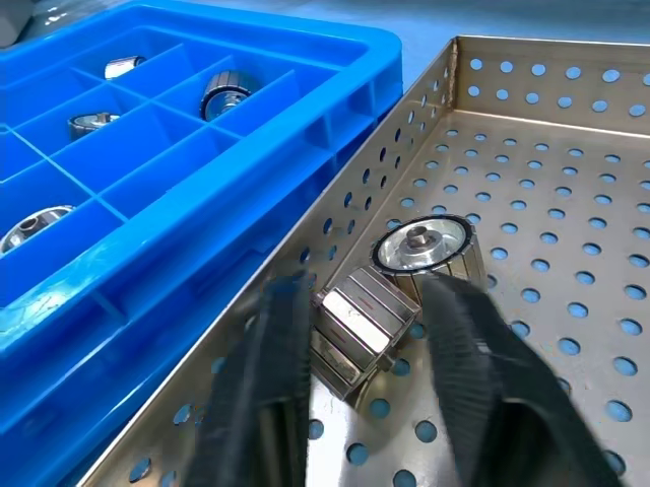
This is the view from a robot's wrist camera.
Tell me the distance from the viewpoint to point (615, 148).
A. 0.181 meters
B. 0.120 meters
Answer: A.
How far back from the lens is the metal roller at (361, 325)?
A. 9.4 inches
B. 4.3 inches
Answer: B.
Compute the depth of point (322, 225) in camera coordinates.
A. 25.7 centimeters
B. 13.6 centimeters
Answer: B.
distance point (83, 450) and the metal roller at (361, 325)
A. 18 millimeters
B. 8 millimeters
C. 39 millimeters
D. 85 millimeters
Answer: D.
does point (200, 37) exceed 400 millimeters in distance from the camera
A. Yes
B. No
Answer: B.
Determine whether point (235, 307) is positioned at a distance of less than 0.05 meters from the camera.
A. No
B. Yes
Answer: A.
